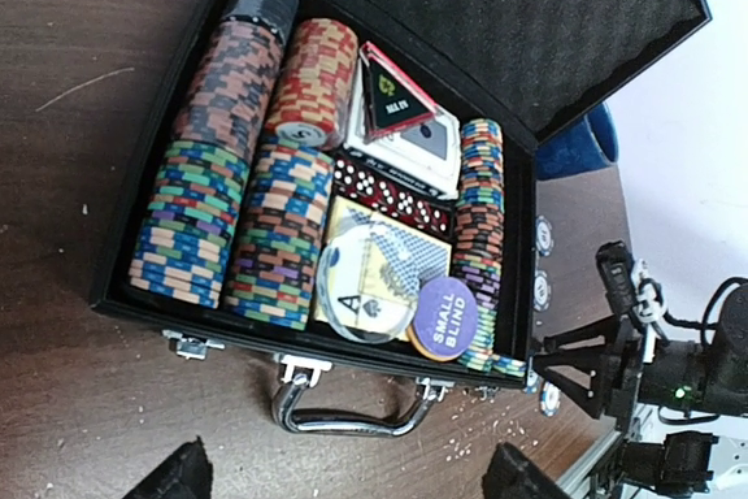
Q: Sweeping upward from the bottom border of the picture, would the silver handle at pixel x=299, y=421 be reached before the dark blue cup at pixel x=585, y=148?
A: yes
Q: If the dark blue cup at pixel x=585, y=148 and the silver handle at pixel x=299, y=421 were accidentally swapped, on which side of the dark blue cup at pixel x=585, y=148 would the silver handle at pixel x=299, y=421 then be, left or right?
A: right
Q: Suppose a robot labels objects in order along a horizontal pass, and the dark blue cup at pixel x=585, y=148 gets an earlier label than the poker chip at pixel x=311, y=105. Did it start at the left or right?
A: right
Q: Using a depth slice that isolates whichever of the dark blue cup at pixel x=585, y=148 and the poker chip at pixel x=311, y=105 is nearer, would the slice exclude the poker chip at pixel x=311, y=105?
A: no
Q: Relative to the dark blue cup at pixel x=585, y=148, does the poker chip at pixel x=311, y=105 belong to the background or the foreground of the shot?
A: the foreground
